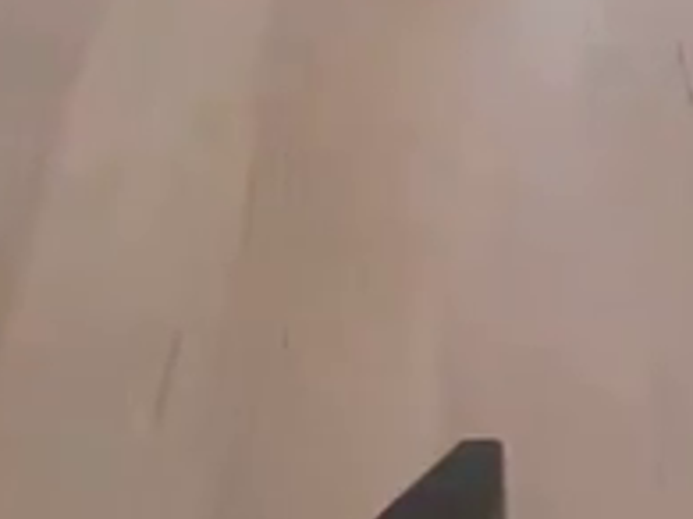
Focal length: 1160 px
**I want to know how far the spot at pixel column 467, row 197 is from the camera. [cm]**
28.7

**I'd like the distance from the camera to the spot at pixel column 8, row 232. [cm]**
28.1

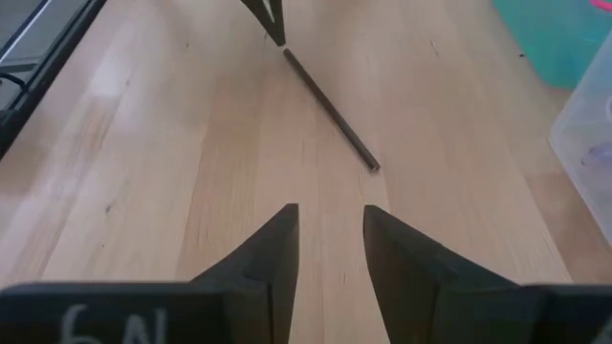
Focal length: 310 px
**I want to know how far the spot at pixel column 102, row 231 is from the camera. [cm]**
22.2

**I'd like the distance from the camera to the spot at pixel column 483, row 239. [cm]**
19.1

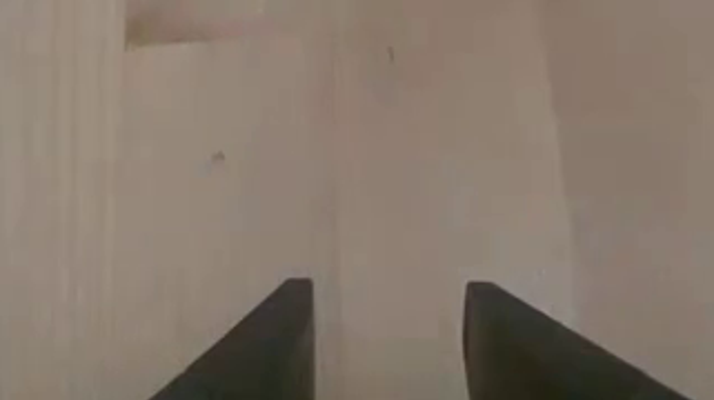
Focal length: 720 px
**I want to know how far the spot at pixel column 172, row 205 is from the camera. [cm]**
15.2

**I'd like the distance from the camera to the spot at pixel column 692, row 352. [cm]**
13.7

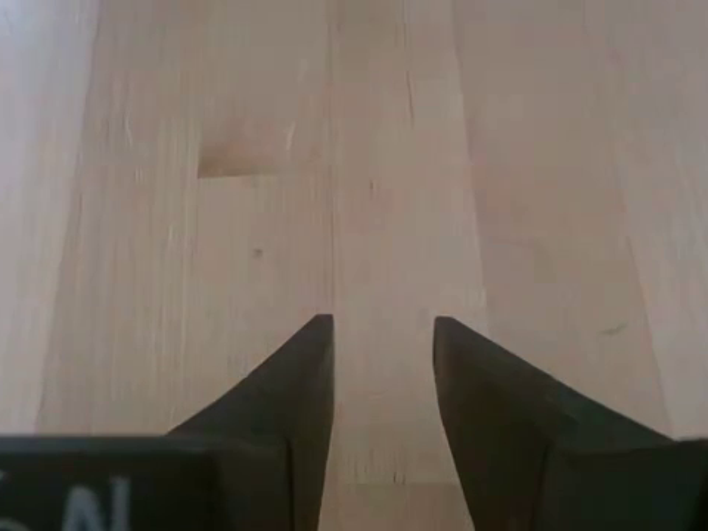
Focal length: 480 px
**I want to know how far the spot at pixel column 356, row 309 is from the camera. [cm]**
14.9

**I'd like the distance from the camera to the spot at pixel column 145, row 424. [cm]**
14.1

